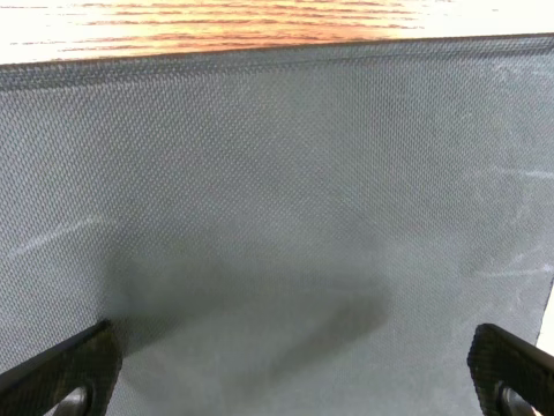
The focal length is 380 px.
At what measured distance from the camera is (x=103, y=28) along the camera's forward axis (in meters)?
0.14

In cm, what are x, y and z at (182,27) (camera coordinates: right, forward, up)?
(-3.6, 14.4, 6.9)

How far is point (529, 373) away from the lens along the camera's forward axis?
2.75 inches

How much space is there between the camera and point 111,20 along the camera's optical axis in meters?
0.14

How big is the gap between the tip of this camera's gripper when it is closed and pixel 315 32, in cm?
12.1

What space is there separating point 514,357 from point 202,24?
14.6 cm

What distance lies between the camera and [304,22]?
0.15 meters

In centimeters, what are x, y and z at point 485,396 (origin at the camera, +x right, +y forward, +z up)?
(5.0, 8.6, -4.5)

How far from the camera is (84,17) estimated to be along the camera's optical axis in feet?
0.45

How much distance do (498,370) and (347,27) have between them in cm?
13.5

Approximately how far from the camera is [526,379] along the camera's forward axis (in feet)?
0.23

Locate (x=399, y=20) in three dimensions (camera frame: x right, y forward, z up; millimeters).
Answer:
(52, 156, 80)

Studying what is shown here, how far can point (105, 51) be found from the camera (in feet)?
0.47

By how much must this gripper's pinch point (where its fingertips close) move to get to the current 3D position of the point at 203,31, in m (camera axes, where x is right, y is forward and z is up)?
(-0.032, 0.051, 0.102)

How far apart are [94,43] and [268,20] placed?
0.07 m

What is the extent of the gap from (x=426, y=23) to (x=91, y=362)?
6.80 inches

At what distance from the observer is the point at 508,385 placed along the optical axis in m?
0.08

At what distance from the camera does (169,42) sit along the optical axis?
0.477 ft

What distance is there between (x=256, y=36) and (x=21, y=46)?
85 millimetres

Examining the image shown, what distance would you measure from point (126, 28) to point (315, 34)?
7.3 centimetres
